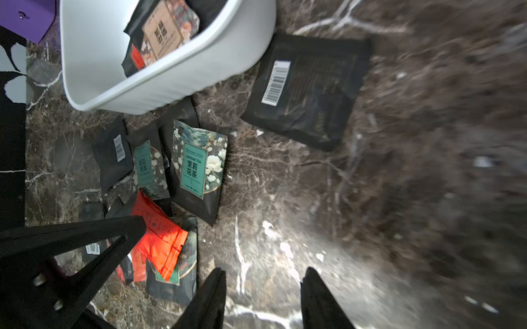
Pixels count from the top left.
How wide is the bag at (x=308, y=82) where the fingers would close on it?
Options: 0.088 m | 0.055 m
0.088 m
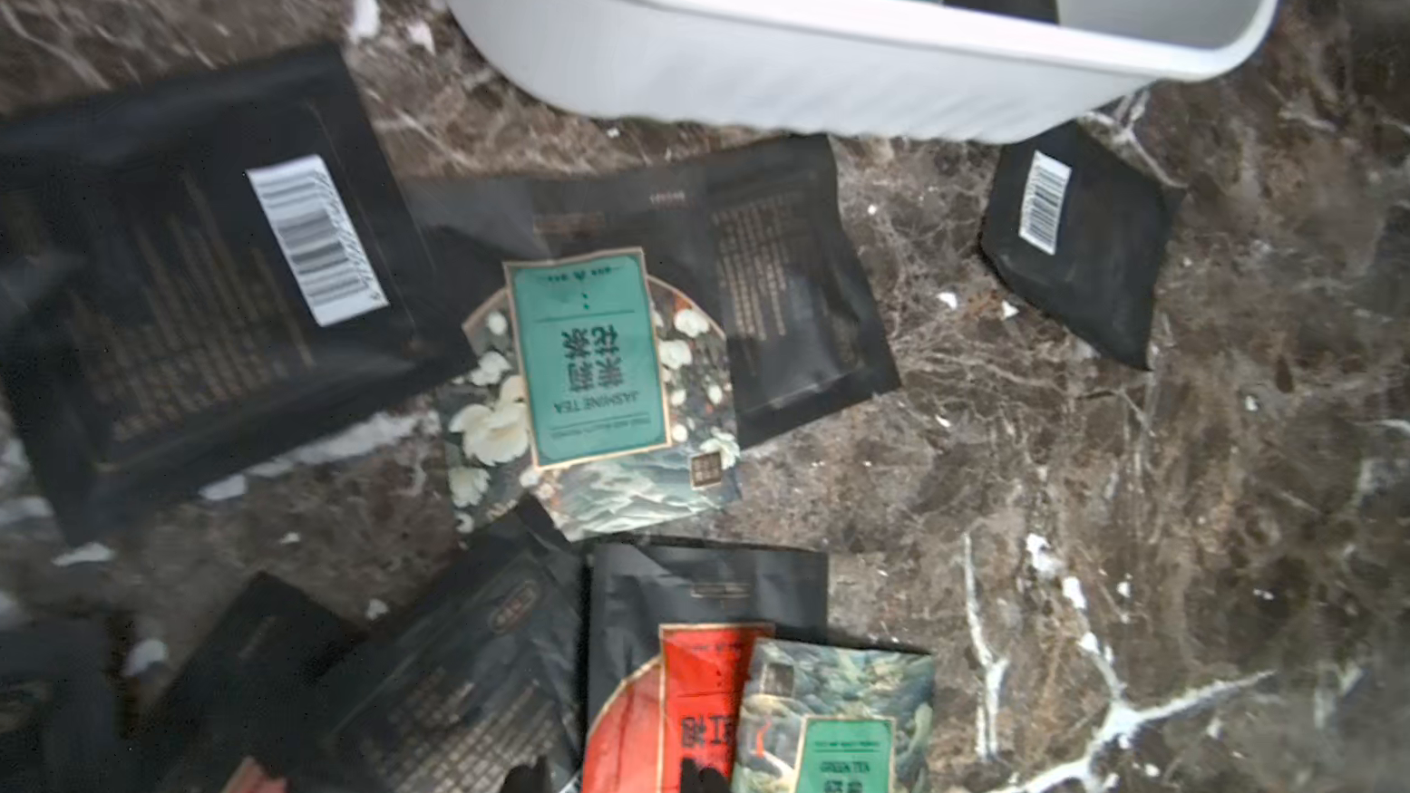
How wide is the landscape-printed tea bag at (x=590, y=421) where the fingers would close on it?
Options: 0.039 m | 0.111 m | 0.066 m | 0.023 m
0.066 m
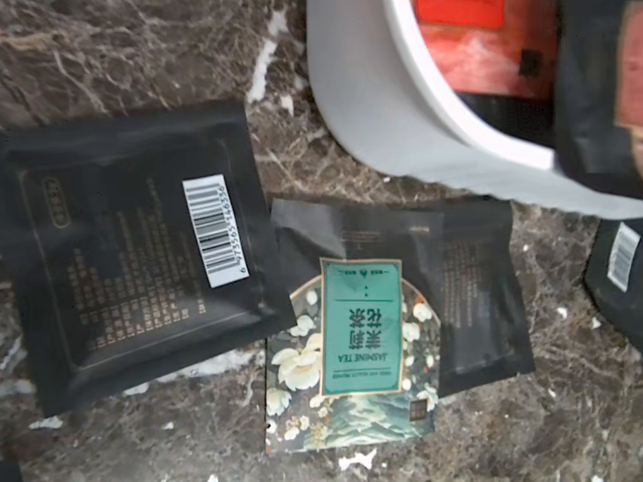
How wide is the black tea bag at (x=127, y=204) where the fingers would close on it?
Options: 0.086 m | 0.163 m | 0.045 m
0.086 m
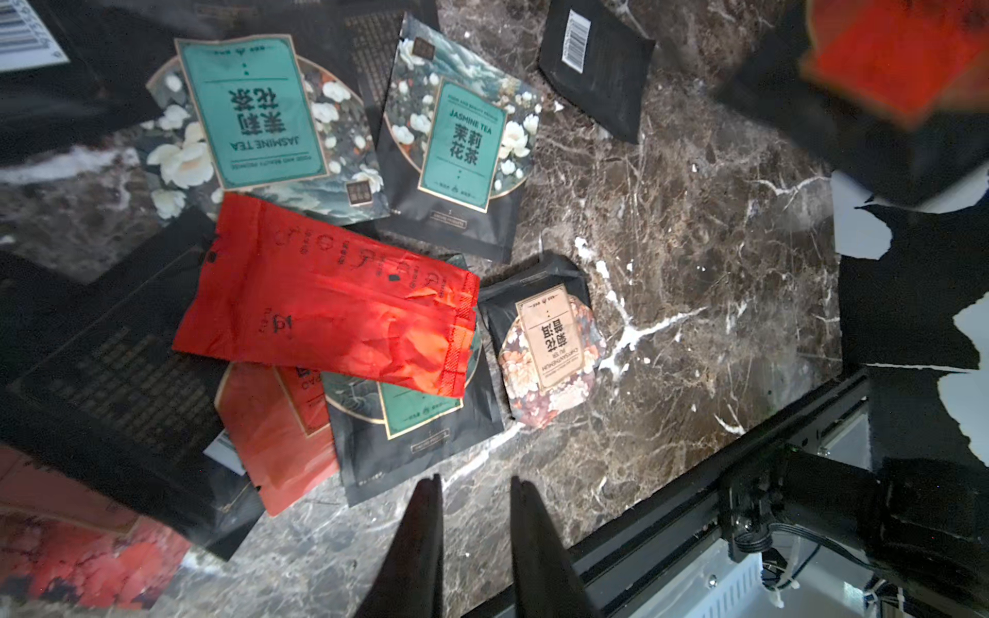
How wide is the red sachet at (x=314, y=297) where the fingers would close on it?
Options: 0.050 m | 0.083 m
0.050 m
